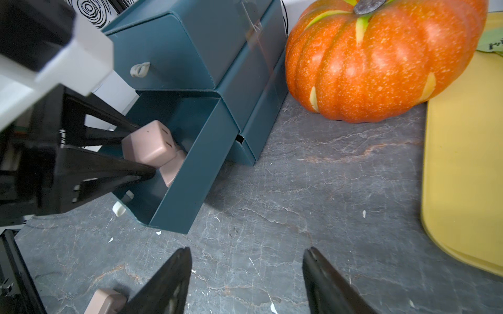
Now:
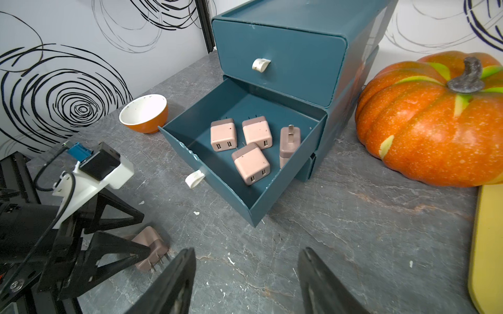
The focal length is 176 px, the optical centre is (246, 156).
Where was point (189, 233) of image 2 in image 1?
[154, 255]
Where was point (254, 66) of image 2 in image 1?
[131, 74]
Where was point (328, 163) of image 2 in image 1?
[275, 137]
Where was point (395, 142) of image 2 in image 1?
[318, 93]
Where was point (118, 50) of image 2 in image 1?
hidden
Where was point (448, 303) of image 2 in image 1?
[405, 242]
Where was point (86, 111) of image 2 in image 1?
hidden
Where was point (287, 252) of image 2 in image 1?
[243, 243]
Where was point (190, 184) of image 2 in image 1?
[117, 213]
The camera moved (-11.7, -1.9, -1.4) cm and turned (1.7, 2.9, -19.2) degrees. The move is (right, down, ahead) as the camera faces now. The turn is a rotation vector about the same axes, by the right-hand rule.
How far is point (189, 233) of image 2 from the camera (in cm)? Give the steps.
In image 1: (154, 255)
Lens distortion: small, but non-square pixels can throw off triangulation
Depth by eye: about 29.4 cm
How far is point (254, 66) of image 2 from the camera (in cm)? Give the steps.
In image 1: (131, 74)
Lens distortion: small, but non-square pixels can throw off triangulation
Depth by eye: about 21.7 cm
